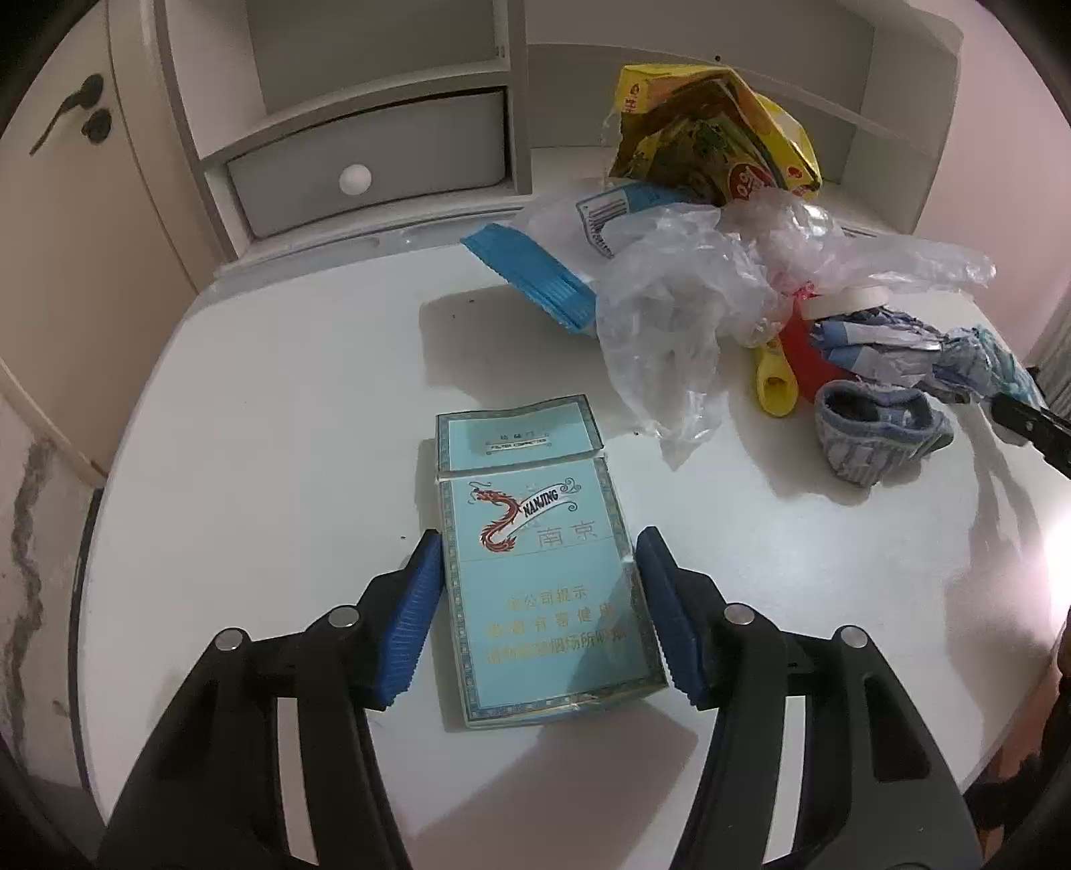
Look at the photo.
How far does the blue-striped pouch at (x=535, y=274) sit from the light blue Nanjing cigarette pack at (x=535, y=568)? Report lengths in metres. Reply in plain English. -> The actual distance between the light blue Nanjing cigarette pack at (x=535, y=568) and the blue-striped pouch at (x=535, y=274) is close to 0.103 metres.
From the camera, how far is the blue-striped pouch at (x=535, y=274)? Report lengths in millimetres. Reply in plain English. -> The distance between the lens and the blue-striped pouch at (x=535, y=274) is 146 millimetres.
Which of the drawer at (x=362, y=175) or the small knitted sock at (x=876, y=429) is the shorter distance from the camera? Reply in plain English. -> For the drawer at (x=362, y=175) versus the small knitted sock at (x=876, y=429), closer to the camera is the small knitted sock.
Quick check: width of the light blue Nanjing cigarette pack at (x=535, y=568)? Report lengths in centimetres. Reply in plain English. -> The light blue Nanjing cigarette pack at (x=535, y=568) measures 5.5 centimetres across.
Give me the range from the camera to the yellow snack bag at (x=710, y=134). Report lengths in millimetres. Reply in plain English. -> The yellow snack bag at (x=710, y=134) lies at roughly 129 millimetres from the camera.
